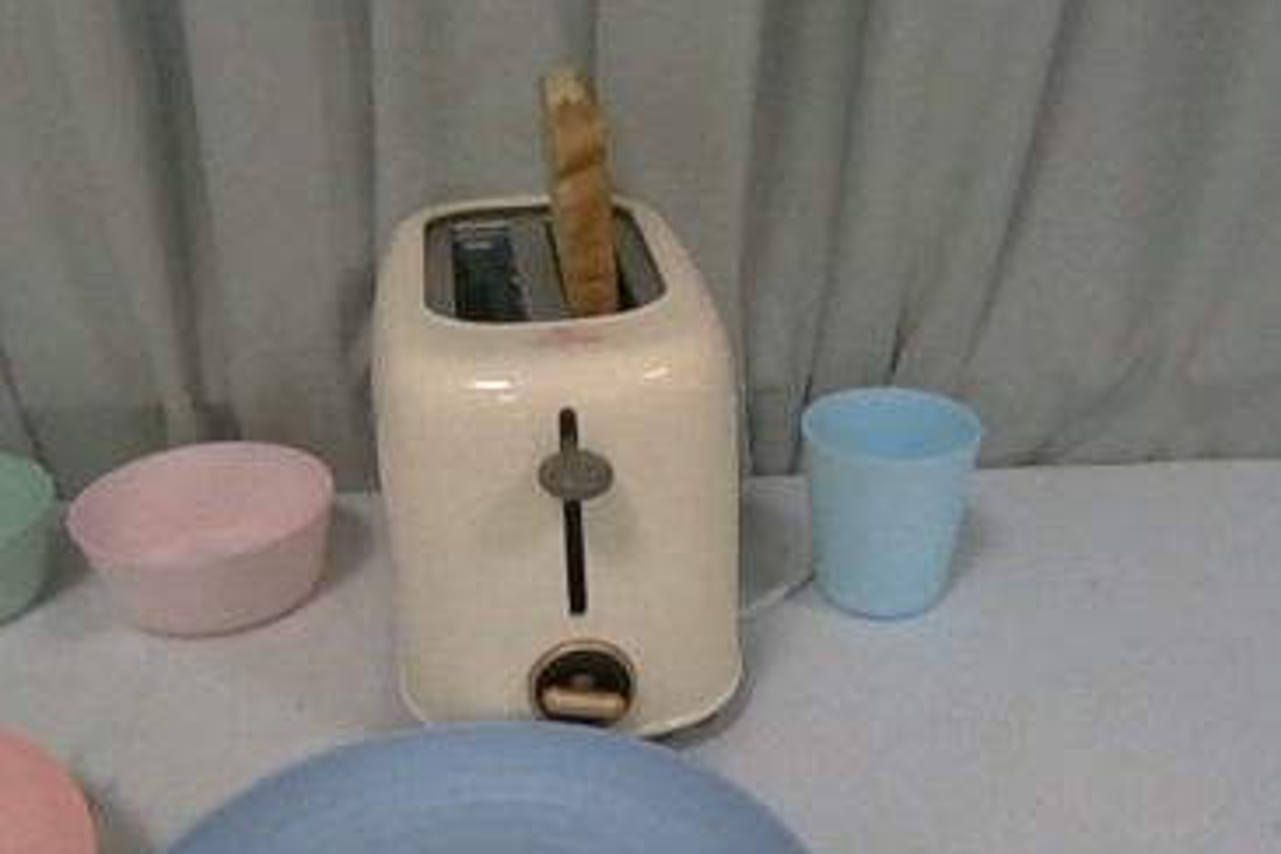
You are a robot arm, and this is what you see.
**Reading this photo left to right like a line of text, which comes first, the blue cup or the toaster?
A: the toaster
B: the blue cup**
A

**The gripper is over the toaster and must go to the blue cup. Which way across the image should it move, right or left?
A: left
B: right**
B

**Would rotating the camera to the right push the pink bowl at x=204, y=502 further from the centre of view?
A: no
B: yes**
B

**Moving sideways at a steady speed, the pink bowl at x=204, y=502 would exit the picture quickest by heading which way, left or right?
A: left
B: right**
A

